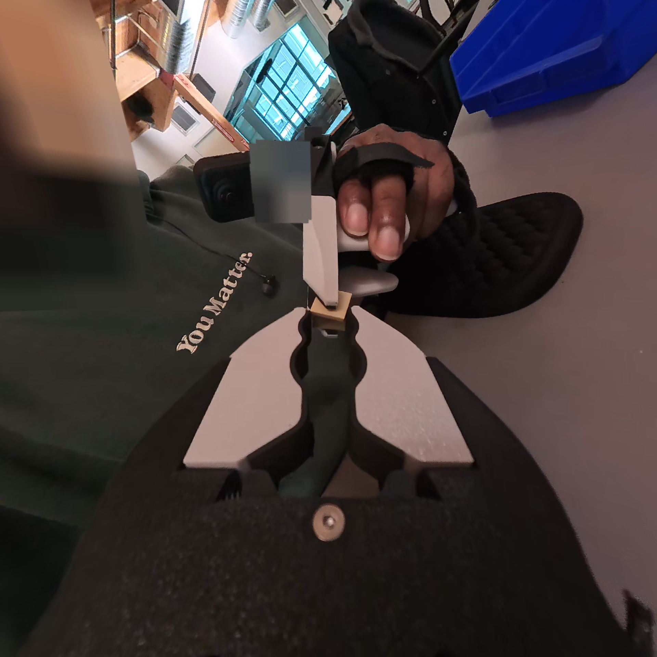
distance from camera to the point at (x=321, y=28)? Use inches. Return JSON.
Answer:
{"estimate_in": 189.9}
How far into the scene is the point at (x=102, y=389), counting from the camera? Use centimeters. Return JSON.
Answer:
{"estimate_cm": 21.7}
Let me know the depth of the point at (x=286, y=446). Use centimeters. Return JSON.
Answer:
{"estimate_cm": 6.8}
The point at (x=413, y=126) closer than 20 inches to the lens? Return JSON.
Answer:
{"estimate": false}
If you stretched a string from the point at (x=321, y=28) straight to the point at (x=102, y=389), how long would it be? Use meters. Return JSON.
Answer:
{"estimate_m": 7.024}
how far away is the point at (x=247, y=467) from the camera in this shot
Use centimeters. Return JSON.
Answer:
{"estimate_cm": 6.3}
